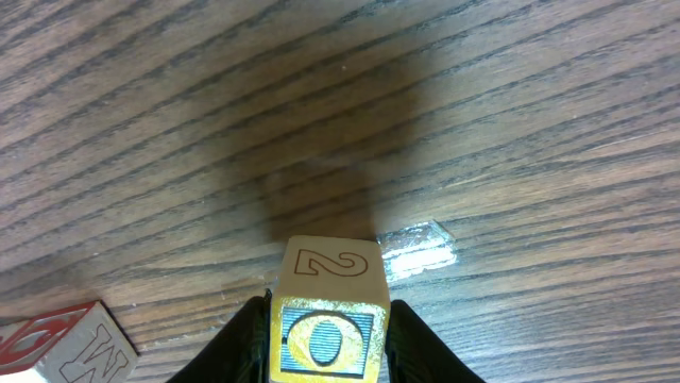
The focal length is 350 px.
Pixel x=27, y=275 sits 12.2 centimeters from the camera.
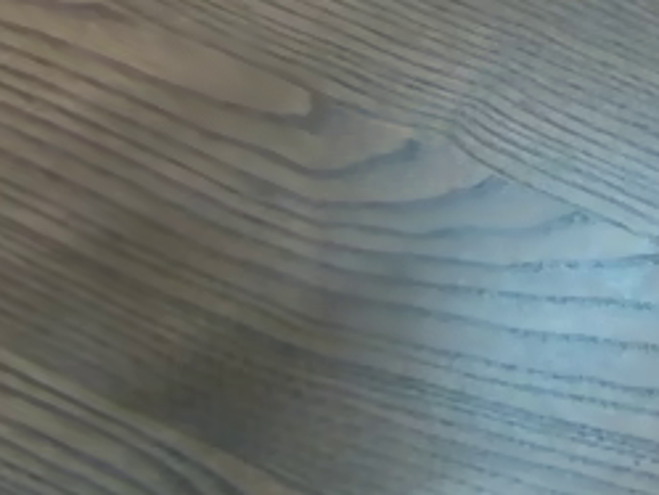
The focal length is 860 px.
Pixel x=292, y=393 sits 29.3 centimeters from the camera.
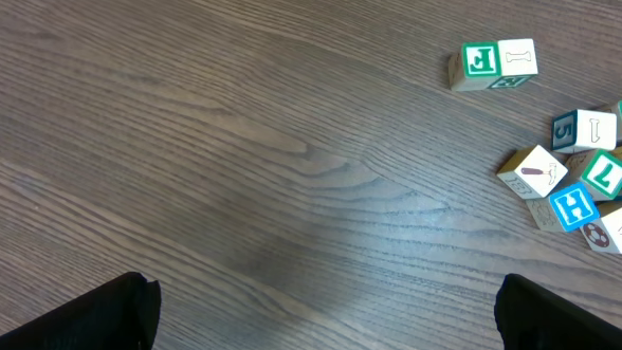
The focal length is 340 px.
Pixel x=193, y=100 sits 30.7 centimeters from the camera.
